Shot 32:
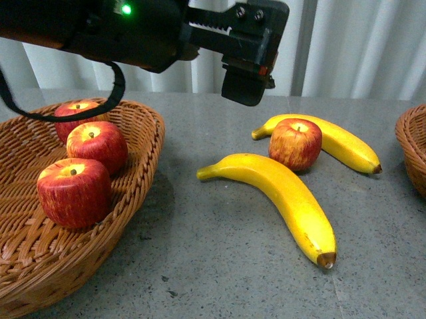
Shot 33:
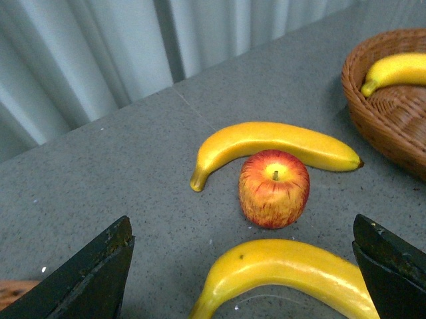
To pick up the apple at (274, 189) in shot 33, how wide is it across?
about 6 cm
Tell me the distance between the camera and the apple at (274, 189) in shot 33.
about 23 cm
